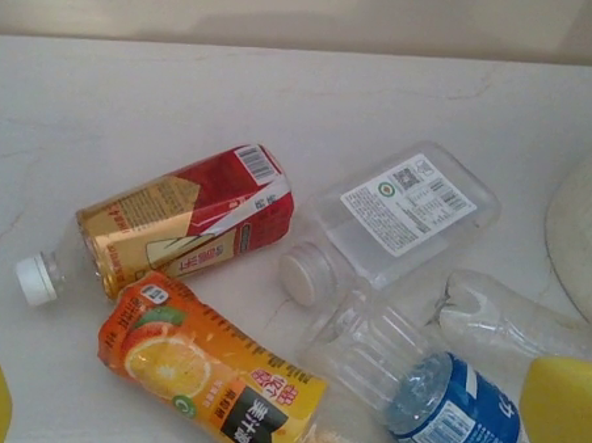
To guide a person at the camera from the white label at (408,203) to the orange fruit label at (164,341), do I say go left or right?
left
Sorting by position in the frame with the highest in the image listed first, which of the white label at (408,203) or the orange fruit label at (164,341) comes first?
the white label
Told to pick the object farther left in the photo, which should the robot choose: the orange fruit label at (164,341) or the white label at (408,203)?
the orange fruit label
